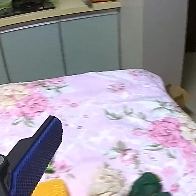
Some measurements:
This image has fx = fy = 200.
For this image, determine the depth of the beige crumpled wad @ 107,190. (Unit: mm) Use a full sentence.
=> In camera coordinates, the beige crumpled wad @ 107,190 has a depth of 234 millimetres.
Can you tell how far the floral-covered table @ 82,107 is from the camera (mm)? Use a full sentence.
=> From the lens, the floral-covered table @ 82,107 is about 445 millimetres away.
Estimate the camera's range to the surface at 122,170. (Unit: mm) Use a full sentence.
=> The depth of the surface at 122,170 is 303 millimetres.
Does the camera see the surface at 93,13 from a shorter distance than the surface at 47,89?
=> No
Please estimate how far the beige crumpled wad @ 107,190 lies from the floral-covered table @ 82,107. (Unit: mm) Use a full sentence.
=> The distance from the beige crumpled wad @ 107,190 to the floral-covered table @ 82,107 is 234 millimetres.
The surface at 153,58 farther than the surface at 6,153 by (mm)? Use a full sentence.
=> From the camera, the surface at 153,58 is more distant than the surface at 6,153 by 792 millimetres.
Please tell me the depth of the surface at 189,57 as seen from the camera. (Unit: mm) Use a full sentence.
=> Looking through the camera, the surface at 189,57 is about 2209 millimetres away.
